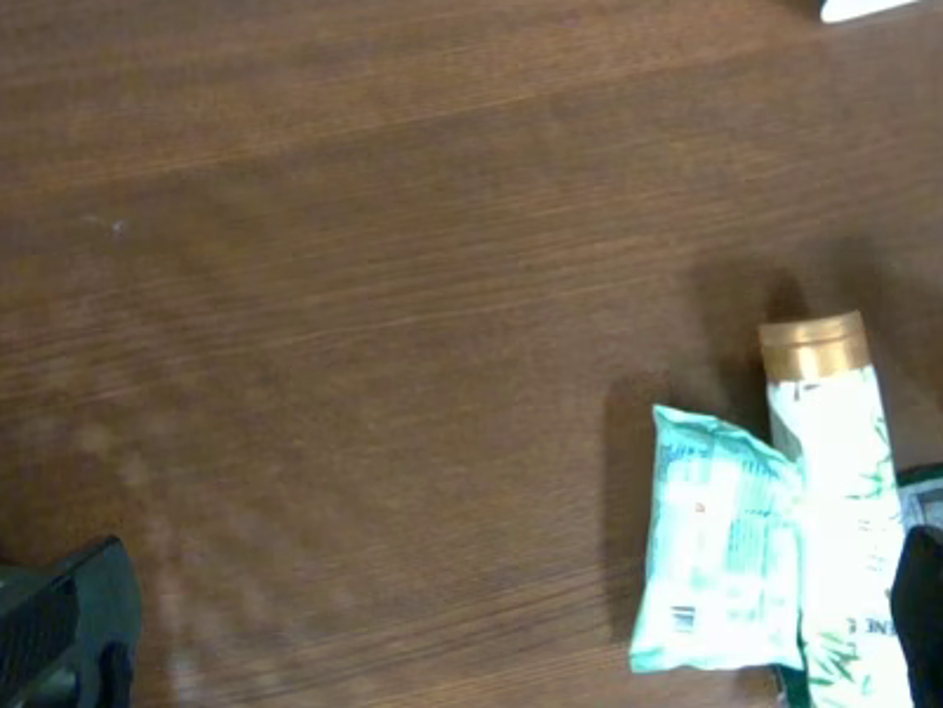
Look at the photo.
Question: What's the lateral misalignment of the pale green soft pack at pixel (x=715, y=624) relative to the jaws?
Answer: 9.3 cm right, roughly.

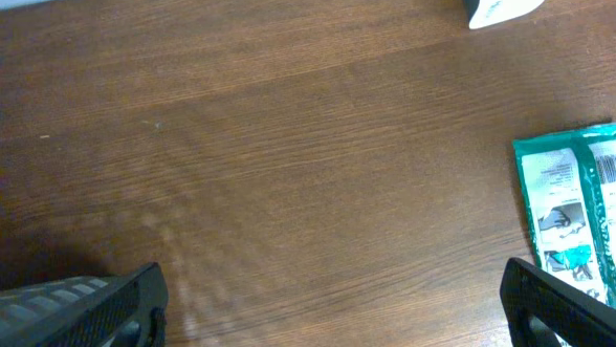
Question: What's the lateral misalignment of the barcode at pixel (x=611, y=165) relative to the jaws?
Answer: 31.2 cm right, roughly.

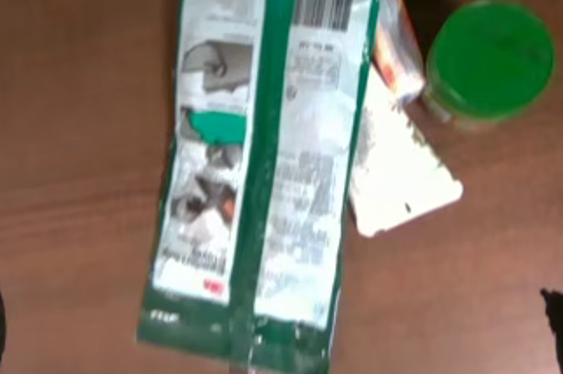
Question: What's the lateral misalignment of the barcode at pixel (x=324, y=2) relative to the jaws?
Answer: 3.5 cm right, roughly.

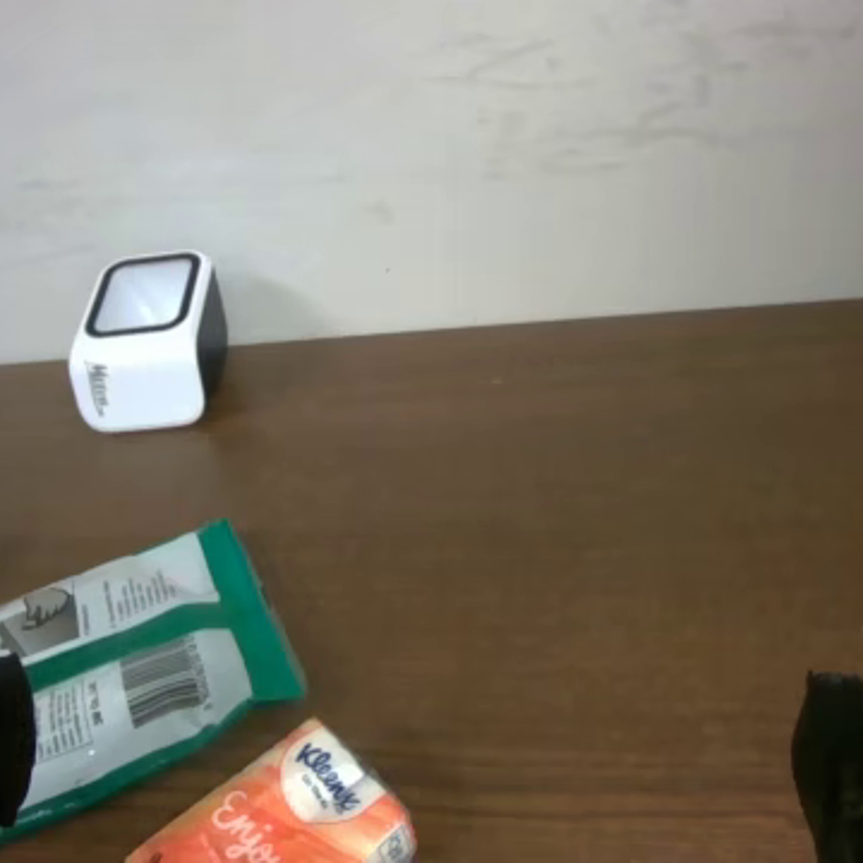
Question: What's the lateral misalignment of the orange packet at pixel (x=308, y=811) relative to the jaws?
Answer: 2.6 cm left, roughly.

